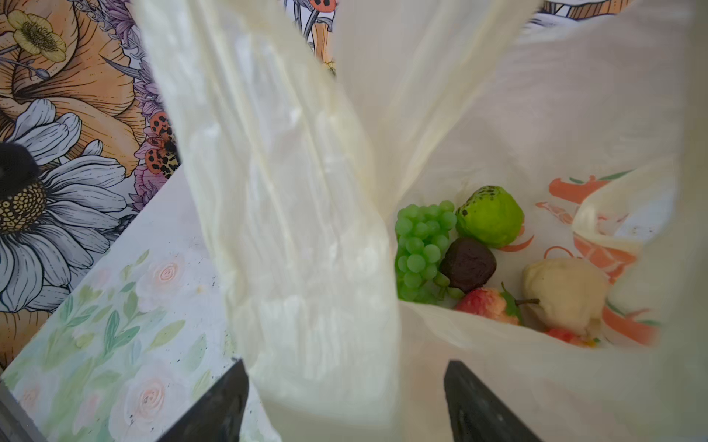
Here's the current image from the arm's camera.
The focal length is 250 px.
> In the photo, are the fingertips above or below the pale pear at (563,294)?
below
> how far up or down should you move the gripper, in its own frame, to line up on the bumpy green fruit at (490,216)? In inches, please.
down: 1.1
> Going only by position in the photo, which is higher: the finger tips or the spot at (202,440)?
the finger tips
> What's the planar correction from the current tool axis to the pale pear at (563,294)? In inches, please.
right: 8.4; down: 2.7
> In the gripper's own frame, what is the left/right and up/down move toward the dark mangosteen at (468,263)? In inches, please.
right: 5.4; down: 2.5
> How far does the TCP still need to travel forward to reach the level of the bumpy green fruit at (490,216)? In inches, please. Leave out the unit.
8.2
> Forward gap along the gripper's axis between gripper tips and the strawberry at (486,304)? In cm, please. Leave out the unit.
13.1
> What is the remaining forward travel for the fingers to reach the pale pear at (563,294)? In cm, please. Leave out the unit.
12.6
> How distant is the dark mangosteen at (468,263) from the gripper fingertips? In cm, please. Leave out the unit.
22.6
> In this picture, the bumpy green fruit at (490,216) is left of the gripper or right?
right
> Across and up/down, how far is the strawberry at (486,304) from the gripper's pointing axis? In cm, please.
right: 14.4; down: 8.5
